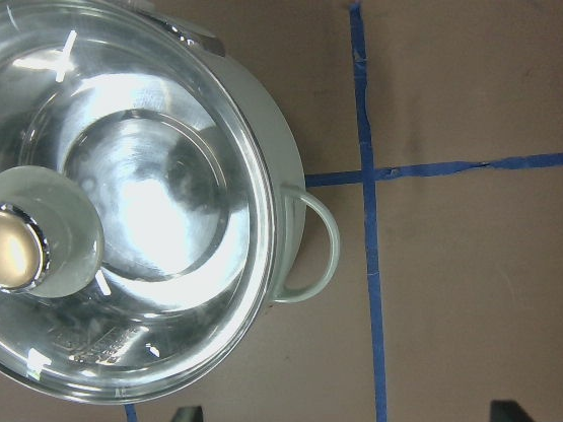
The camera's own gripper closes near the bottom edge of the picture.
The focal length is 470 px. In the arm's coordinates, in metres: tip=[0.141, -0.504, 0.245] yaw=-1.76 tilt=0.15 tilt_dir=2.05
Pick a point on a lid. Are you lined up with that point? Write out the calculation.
Lid: pixel (95, 96)
Going straight down, the gripper lands at: (357, 259)
Offset right in the image: about -0.177 m
Offset up in the image: about 0.129 m
Image right, in the arm's axes = (cos(yaw), sin(yaw)) = (cos(-1.76), sin(-1.76)) = (-0.188, -0.982)
Image up, in the arm's axes = (-sin(yaw), cos(yaw)) = (0.982, -0.188)
Move = offset right * image right + offset up * image up = -0.177 * (-0.188, -0.982) + 0.129 * (0.982, -0.188) = (0.160, 0.150) m
New position = tip + move = (0.141, -0.504) + (0.160, 0.150) = (0.301, -0.354) m
Length of the move = sqrt(0.160^2 + 0.150^2) = 0.219 m
Lined up (within 0.02 m)? 0.219 >= 0.02, so no
